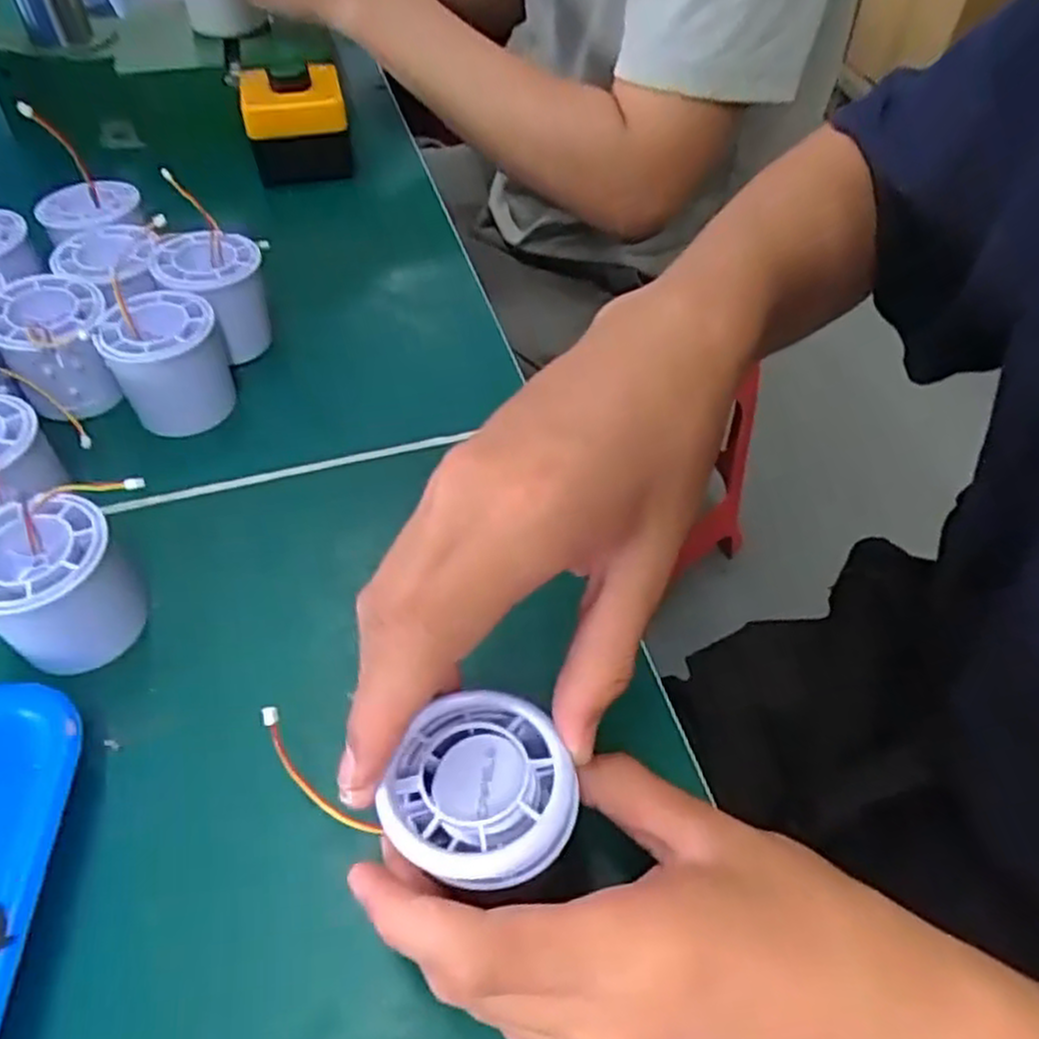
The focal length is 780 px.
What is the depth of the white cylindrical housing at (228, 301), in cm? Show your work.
Edges: (164, 240), (267, 351)
Physical size ≈ 8.3 cm
Size in the image = √((267 - 164)² + (351 - 240)²) = 151 px
Depth = focal length × physical size / size in the image = 780 × 8.3 / 151 = 42.9 cm
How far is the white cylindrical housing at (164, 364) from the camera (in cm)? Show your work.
Edges: (135, 295), (207, 432)
Physical size ≈ 7.9 cm
Size in the image = √((207 - 135)² + (432 - 295)²) = 155 px
Depth = focal length × physical size / size in the image = 780 × 7.9 / 155 = 39.8 cm
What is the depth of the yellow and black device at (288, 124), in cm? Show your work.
Edges: (311, 63), (324, 181)
Physical size ≈ 8.7 cm
Size in the image = √((324 - 311)² + (181 - 63)²) = 119 px
Depth = focal length × physical size / size in the image = 780 × 8.7 / 119 = 57.0 cm
